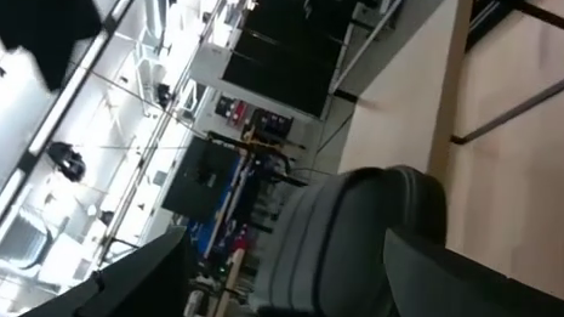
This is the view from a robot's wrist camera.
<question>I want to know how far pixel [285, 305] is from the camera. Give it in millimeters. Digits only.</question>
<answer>238</answer>
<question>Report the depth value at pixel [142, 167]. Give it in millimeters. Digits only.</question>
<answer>4572</answer>
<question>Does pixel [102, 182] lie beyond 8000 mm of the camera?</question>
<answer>no</answer>
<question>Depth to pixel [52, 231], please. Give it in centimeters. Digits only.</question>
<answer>413.0</answer>
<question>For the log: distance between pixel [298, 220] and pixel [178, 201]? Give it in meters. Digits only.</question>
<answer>2.971</answer>
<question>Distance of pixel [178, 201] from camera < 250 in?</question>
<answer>yes</answer>
